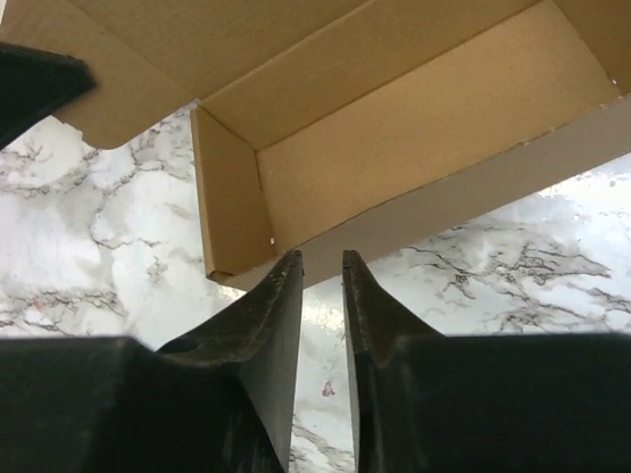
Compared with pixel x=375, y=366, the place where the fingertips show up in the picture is higher.
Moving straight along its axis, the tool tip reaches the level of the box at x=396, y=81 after 11.9 cm.
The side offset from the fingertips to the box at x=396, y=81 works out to 3.7 cm to the right.
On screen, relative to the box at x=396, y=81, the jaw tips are lower.
